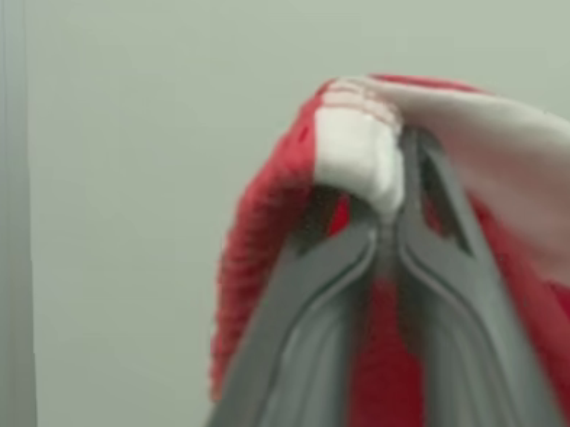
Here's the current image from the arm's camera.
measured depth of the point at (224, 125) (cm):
80.8
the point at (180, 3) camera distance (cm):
77.7
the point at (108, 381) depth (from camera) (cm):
75.4
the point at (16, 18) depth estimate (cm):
69.1
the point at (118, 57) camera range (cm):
74.5
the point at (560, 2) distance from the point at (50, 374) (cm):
92.4
